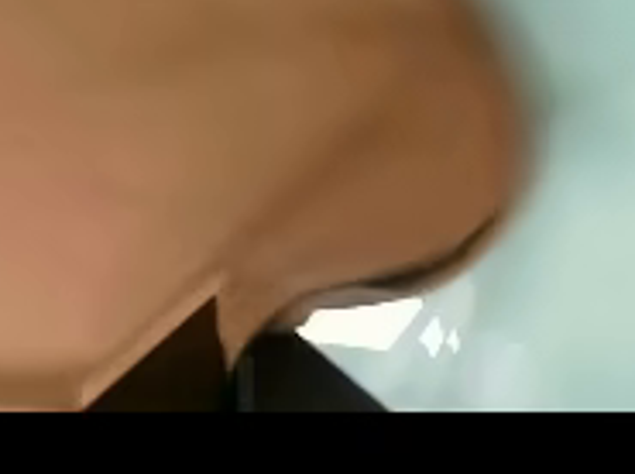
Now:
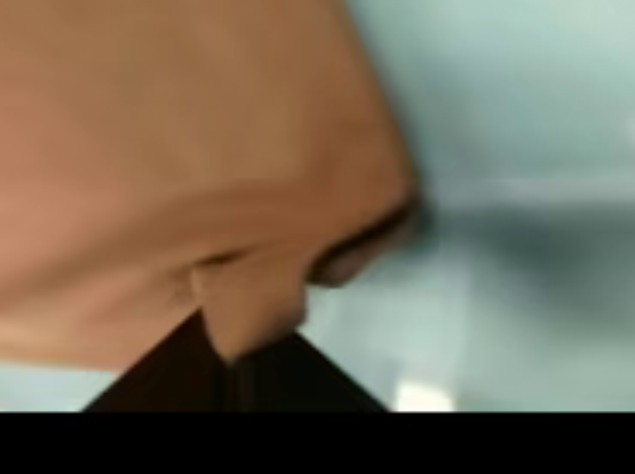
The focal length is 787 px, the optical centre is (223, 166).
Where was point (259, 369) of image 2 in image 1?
on the gripper
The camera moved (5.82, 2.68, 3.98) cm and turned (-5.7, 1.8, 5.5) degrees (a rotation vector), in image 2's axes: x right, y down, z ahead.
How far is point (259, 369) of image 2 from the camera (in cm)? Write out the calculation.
Same point in image 1: it moves with the camera, so can't triangulate
Depth ≈ 14.9 cm
